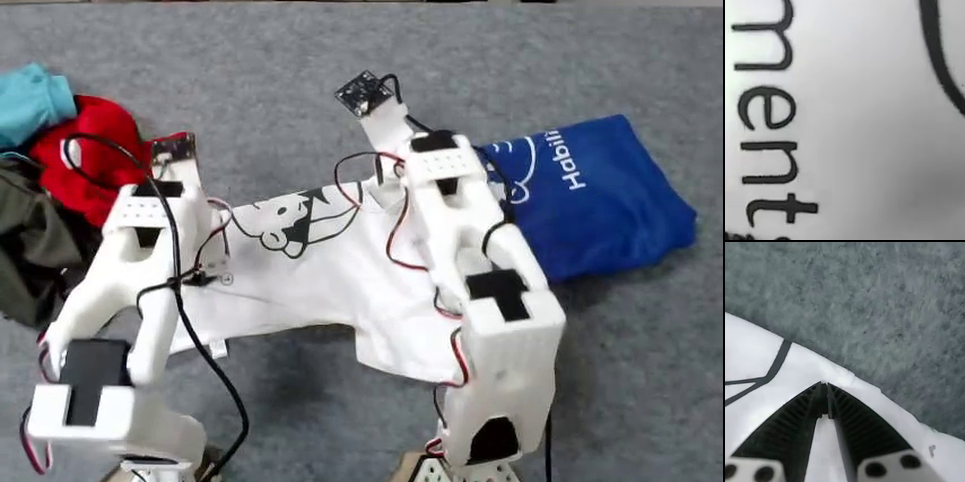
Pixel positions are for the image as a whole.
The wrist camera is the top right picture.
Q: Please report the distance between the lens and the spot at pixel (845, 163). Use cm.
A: 14.8 cm
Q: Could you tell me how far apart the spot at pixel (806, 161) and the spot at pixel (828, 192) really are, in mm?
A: 13 mm
